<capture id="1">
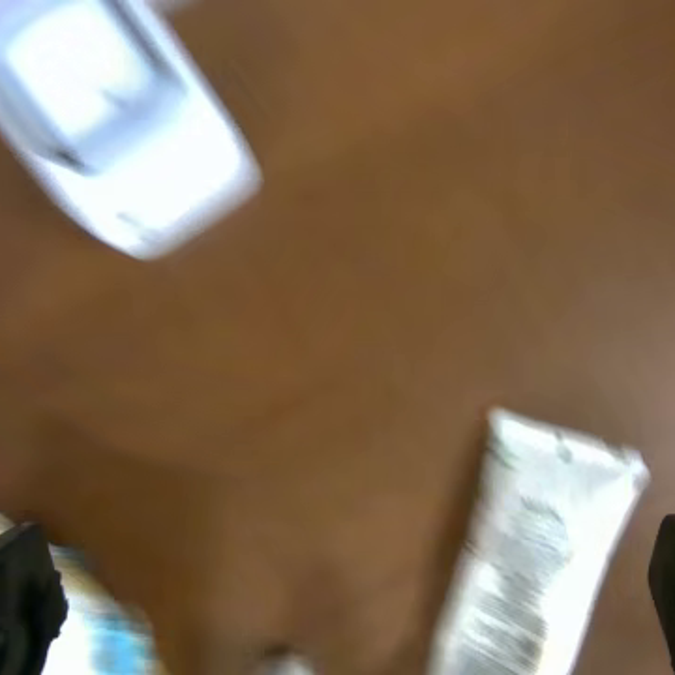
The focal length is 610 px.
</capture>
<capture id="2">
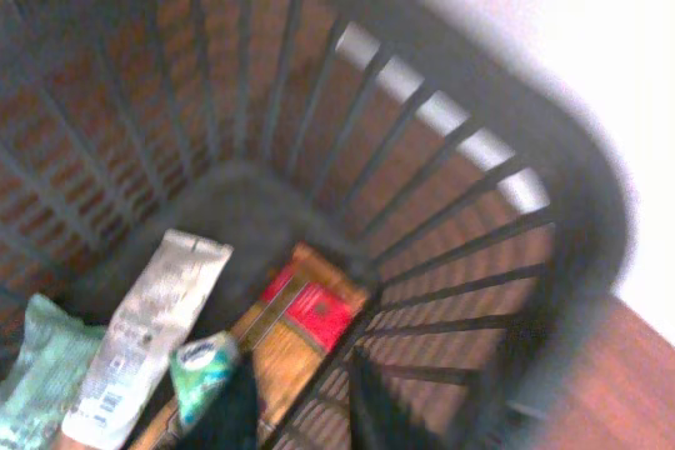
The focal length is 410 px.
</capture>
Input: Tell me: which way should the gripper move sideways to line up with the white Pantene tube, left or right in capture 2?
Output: left
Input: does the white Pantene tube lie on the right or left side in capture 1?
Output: right
